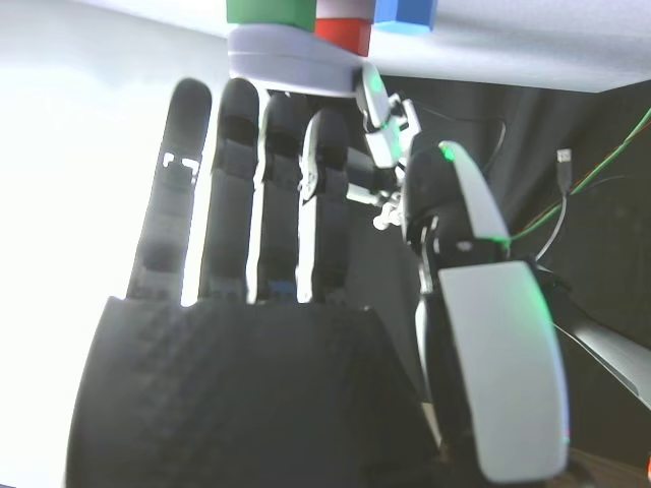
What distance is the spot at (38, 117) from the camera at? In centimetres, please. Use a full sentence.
Along the camera's viewing axis, the spot at (38, 117) is 42.9 centimetres out.
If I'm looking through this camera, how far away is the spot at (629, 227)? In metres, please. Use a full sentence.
Relative to the camera, the spot at (629, 227) sits at a depth of 0.884 metres.
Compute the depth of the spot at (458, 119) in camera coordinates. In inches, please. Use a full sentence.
The spot at (458, 119) lies at roughly 36.6 inches from the camera.
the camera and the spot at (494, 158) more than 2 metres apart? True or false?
false
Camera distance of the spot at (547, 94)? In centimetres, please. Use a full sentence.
The depth of the spot at (547, 94) is 84.6 centimetres.
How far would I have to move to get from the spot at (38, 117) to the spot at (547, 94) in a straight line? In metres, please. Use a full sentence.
The distance of the spot at (38, 117) from the spot at (547, 94) is about 1.051 metres.
